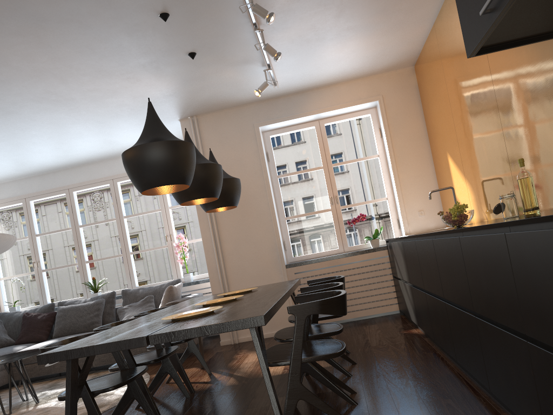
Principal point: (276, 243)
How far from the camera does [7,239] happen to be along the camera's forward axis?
15.5ft

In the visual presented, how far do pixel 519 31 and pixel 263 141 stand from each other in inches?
151

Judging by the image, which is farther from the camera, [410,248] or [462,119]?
[462,119]

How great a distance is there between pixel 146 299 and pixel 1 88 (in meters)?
2.90

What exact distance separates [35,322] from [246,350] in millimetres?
2971

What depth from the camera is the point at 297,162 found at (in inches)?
2250

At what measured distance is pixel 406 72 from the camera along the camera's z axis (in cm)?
553

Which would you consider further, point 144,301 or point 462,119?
point 144,301

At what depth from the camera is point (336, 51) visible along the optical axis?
4.66m

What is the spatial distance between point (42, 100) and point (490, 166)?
4.03 m

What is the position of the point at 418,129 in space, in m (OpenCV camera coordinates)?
(1.64, -1.31, 5.51)

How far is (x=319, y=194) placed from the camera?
56.4 meters

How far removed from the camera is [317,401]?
91.8 inches

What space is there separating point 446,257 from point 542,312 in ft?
3.85

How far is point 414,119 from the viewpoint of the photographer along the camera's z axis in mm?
5516

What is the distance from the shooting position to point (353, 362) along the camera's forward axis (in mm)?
3668

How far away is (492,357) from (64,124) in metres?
4.85

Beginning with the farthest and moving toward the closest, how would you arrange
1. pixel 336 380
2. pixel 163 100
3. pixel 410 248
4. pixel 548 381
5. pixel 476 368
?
1. pixel 163 100
2. pixel 410 248
3. pixel 336 380
4. pixel 476 368
5. pixel 548 381

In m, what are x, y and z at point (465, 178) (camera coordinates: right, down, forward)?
(1.75, -0.61, 4.43)

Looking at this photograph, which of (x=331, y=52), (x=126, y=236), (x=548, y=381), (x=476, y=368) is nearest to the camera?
(x=548, y=381)

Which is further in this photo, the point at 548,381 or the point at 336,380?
the point at 336,380

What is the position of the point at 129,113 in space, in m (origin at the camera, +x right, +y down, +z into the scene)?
(-1.63, -1.44, 5.28)

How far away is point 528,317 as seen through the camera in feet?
5.53
